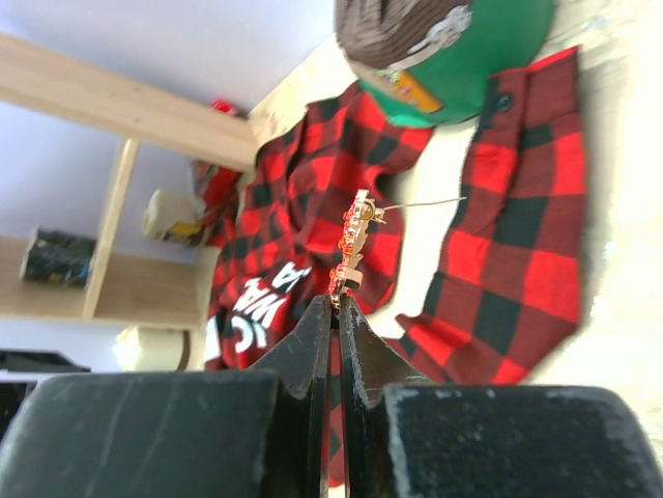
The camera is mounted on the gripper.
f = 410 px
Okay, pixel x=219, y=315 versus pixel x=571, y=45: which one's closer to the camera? Between pixel x=219, y=315 and pixel x=571, y=45, the one closer to the camera is pixel x=571, y=45.
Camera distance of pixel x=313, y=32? The depth of pixel x=313, y=32 is 587 millimeters.
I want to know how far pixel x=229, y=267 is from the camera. From the lens, pixel x=229, y=267 is about 740 millimeters away.
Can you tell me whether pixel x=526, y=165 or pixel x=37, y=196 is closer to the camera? Out of pixel x=526, y=165 and pixel x=37, y=196, closest to the camera is pixel x=526, y=165.
